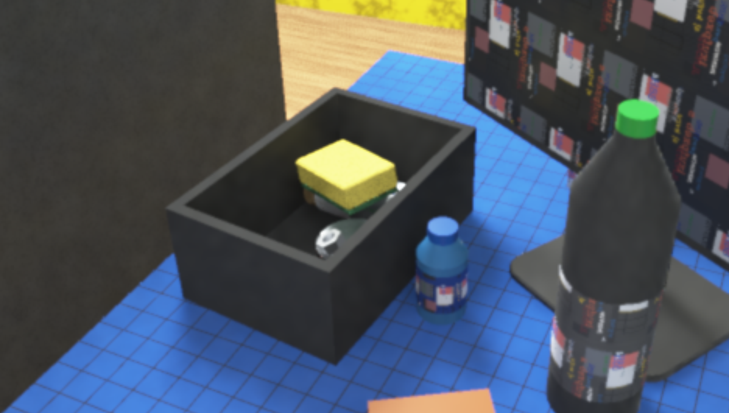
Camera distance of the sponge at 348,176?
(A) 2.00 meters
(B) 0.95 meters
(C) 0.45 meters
B
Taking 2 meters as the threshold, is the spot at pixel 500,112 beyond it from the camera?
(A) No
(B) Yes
A
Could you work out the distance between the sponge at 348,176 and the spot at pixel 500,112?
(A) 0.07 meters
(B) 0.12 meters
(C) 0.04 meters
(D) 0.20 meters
D
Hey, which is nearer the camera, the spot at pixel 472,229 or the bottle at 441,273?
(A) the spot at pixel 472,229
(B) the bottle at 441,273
B
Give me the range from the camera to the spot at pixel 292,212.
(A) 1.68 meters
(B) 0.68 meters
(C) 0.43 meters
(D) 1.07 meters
D
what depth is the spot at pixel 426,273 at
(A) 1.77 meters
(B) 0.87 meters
B
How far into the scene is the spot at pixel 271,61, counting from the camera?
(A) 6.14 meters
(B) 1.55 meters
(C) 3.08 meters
B
